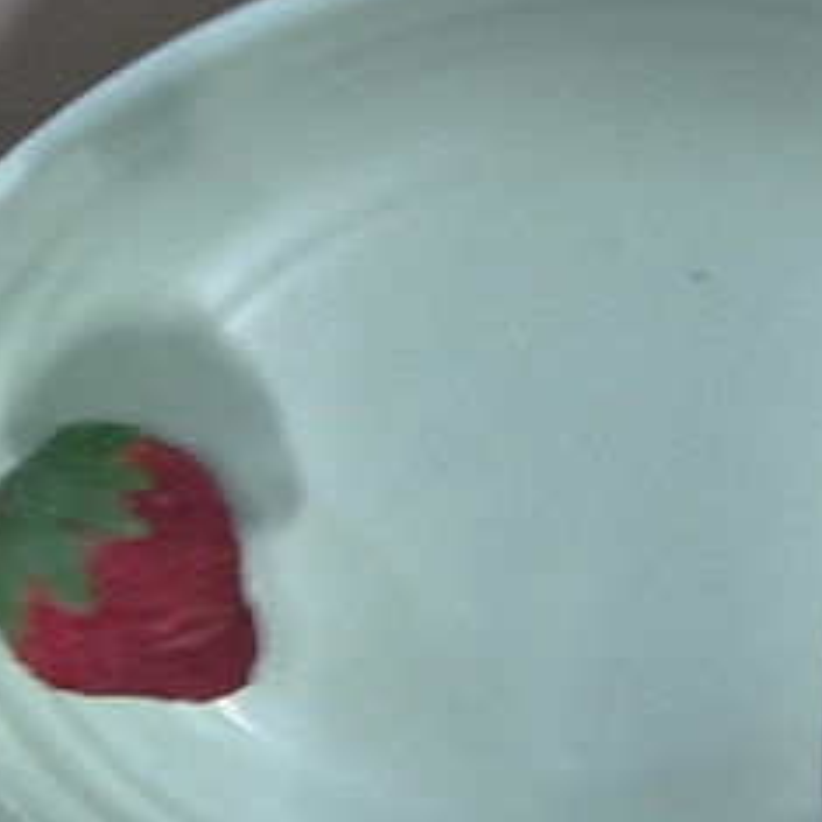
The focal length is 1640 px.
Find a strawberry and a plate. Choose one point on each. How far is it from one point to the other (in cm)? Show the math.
Strawberry: at (99, 554), depth ≈ 19.6 cm
Plate: at (620, 292), depth ≈ 18.9 cm
Gap across the image ≈ 6.9 cm
Depth gap = 19.6 - 18.9 = 0.7 cm
Total distance = sqrt(gap across the image^2 + depth gap^2) = sqrt(6.9^2 + 0.7^2) = 6.9 cm
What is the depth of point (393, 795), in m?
0.240
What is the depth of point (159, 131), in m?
0.164
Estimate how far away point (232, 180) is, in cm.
17.3
